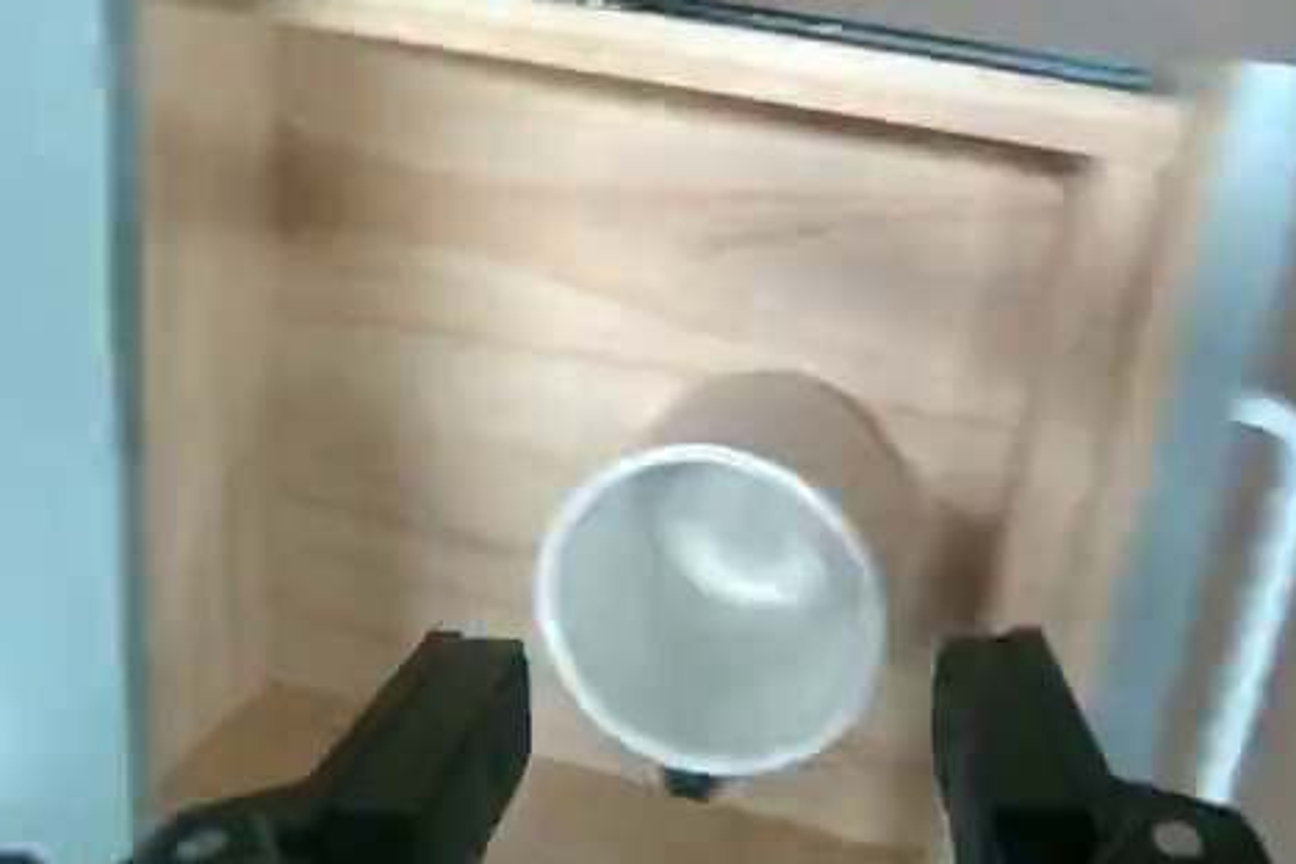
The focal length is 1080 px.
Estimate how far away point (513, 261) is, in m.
0.362
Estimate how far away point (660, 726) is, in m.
0.296
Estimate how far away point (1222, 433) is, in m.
0.228
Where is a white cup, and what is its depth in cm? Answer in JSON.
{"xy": [707, 585], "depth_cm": 34.3}
